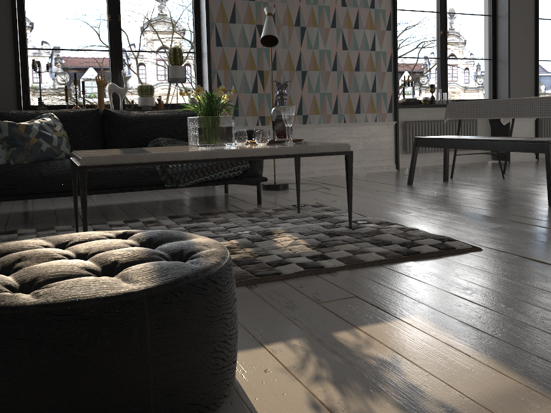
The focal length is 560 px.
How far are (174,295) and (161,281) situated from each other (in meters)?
0.04

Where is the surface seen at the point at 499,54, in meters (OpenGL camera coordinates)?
(3.01, 2.04, -7.37)

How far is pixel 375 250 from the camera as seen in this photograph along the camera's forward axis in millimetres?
2680

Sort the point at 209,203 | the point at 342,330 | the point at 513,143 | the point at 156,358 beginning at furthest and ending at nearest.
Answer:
the point at 209,203, the point at 513,143, the point at 342,330, the point at 156,358

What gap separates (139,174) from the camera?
394 centimetres

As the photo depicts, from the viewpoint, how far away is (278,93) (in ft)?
11.6

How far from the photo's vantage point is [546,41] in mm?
48145

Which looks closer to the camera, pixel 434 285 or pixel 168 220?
pixel 434 285

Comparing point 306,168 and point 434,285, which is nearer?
point 434,285

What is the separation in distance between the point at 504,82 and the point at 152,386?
7.32 meters

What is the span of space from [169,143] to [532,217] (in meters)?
2.59

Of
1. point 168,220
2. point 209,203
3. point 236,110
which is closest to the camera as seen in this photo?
point 168,220

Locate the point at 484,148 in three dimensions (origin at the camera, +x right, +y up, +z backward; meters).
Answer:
(1.66, 0.46, -4.41)

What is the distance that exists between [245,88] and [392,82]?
187 cm

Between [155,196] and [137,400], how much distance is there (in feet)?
13.5

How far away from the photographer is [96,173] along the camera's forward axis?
12.6 ft

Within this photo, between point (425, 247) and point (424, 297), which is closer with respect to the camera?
point (424, 297)

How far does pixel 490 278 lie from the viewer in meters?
2.25

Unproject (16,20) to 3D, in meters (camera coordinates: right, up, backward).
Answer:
(-2.33, 1.67, -4.99)

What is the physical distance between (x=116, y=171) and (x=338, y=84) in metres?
3.26

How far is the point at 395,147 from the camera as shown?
22.1ft

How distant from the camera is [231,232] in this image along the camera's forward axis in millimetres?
3292

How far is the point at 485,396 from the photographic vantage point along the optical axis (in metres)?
1.34
